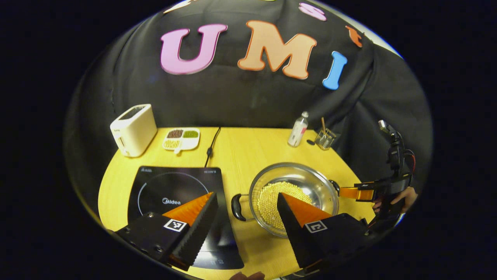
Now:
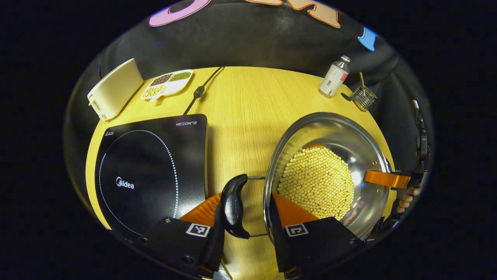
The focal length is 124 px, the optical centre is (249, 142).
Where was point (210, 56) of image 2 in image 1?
[210, 117]
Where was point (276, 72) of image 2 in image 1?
[257, 131]
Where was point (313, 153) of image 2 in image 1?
[277, 185]
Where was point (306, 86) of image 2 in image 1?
[278, 140]
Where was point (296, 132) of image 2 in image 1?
[265, 175]
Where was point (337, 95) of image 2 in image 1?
[302, 143]
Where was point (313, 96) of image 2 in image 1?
[283, 148]
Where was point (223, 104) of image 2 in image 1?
[224, 159]
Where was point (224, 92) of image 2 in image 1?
[224, 151]
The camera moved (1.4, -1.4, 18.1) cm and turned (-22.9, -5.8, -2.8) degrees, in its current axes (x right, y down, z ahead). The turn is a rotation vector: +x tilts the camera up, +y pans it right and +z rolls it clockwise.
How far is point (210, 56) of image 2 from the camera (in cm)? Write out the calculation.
Same point in image 1: (210, 117)
Lens distortion: too large to triangulate
Estimated depth ≈ 31.3 cm
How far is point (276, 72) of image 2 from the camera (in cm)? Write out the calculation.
Same point in image 1: (257, 131)
Lens distortion: too large to triangulate
Estimated depth ≈ 37.2 cm
